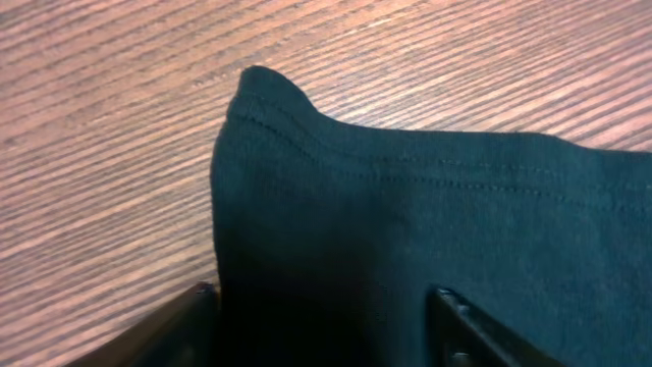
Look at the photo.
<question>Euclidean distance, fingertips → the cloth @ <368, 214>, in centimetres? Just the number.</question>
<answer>3.3</answer>
